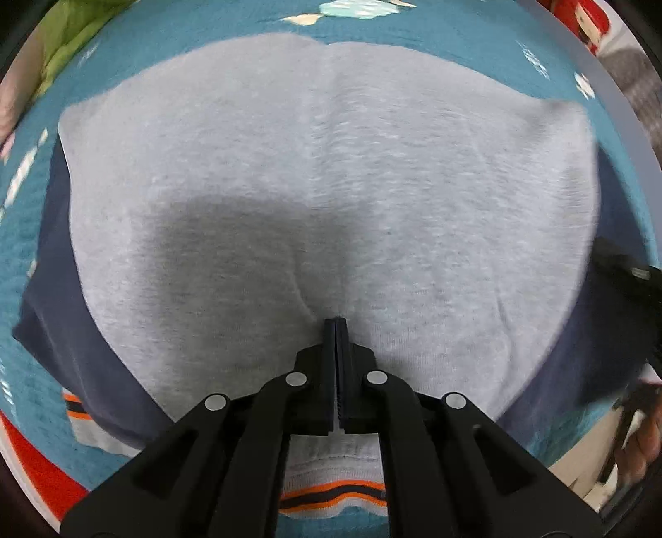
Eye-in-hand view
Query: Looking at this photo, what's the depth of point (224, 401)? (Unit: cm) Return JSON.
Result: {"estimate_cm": 6.6}
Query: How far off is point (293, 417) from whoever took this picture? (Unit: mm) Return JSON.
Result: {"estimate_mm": 65}
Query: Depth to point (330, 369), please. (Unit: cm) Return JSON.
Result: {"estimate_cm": 8.5}
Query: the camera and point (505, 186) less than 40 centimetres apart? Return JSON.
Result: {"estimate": true}
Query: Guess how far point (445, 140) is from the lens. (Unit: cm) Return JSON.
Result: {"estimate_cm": 17.3}
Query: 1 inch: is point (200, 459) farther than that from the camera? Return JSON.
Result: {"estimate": true}
